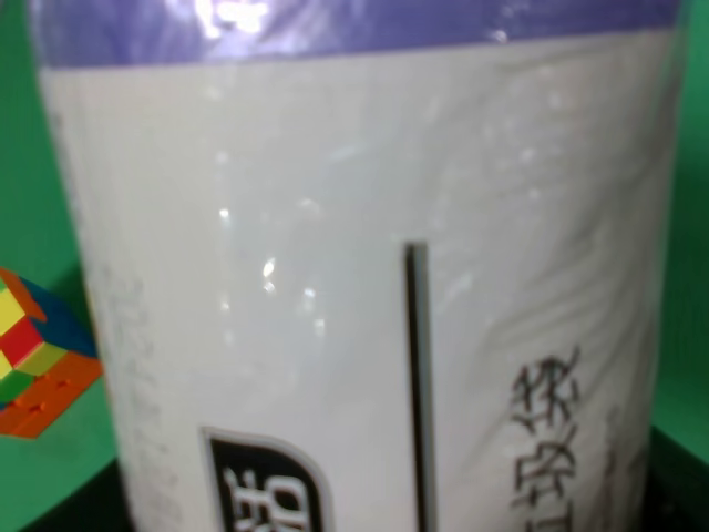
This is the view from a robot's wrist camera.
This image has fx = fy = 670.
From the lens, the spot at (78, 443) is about 10.5cm away.
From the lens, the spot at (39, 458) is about 9.7cm away.
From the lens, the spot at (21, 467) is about 9.5cm away.
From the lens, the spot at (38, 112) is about 43.6cm away.
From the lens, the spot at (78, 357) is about 33.2cm away.
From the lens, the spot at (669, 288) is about 31.4cm away.
